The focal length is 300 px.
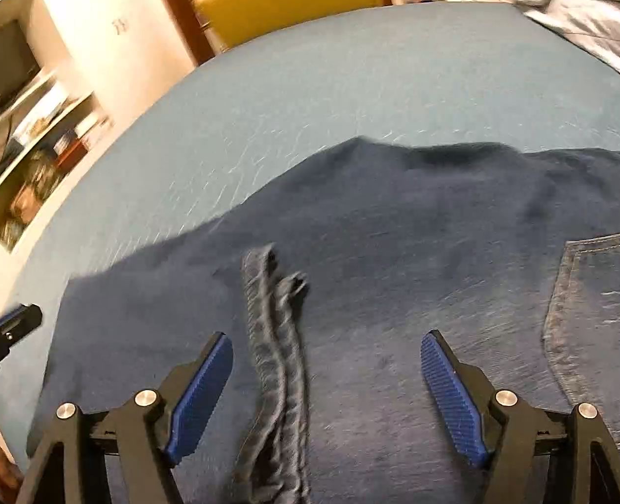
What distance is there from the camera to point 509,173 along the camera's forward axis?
169mm

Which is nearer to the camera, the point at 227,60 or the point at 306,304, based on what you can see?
the point at 306,304

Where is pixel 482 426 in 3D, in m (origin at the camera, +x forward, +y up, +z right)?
(0.058, -0.044, 0.042)

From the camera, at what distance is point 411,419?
0.372ft

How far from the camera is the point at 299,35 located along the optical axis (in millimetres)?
887

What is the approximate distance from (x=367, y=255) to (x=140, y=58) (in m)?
2.275

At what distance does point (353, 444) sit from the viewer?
0.118 m

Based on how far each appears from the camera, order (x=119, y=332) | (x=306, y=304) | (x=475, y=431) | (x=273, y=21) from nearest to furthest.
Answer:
1. (x=475, y=431)
2. (x=306, y=304)
3. (x=119, y=332)
4. (x=273, y=21)

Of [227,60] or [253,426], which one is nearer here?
[253,426]

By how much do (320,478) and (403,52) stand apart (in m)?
0.616

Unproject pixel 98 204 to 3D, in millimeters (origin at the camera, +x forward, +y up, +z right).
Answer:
(475, 93, -403)

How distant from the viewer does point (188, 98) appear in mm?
736

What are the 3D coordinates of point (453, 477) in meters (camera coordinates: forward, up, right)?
(0.094, -0.098, 0.061)

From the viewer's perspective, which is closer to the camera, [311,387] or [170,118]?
[311,387]

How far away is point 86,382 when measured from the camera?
212mm

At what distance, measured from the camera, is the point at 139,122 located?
826 mm

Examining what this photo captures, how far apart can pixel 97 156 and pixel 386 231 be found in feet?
5.999

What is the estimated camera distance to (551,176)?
0.161 metres

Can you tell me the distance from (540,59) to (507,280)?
50.9 centimetres

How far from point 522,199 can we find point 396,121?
18.7 cm

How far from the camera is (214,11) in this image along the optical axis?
1.084 metres

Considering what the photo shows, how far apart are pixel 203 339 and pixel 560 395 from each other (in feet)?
0.722

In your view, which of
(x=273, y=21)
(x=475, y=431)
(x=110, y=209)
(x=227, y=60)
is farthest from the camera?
(x=273, y=21)
